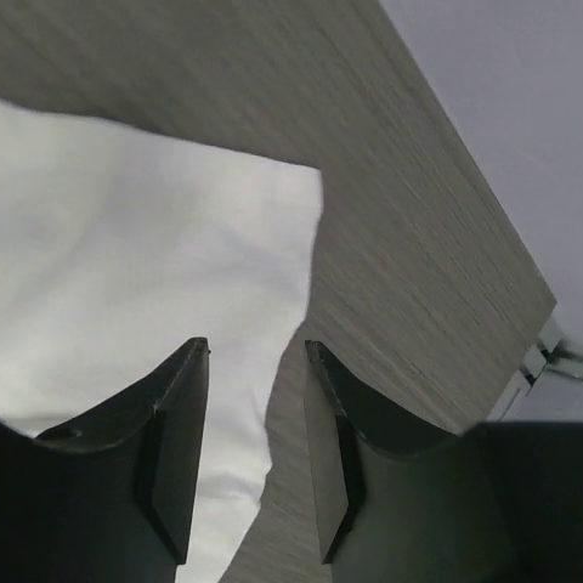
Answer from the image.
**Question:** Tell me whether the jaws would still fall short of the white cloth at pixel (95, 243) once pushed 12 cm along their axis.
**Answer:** no

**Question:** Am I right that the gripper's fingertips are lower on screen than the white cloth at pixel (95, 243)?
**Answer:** Yes.

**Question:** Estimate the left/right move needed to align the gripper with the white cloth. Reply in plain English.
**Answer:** For the white cloth: 7.1 cm left.

